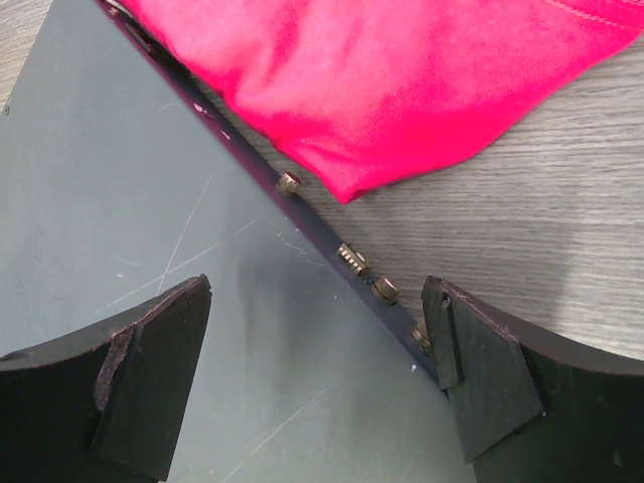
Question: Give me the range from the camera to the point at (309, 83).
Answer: 185mm

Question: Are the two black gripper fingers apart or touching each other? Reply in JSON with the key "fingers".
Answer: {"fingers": "apart"}

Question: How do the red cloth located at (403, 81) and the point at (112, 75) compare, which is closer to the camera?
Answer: the red cloth located at (403, 81)

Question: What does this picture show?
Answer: Two black gripper fingers are over a scratched grey panel with small metal fittings along its dark edge, next to a bright pinkish-red cloth on a grey wood-grain surface.

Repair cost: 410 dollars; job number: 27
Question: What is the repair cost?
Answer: The repair cost is 410 dollars.

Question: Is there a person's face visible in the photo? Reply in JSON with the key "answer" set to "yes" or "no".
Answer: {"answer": "no"}

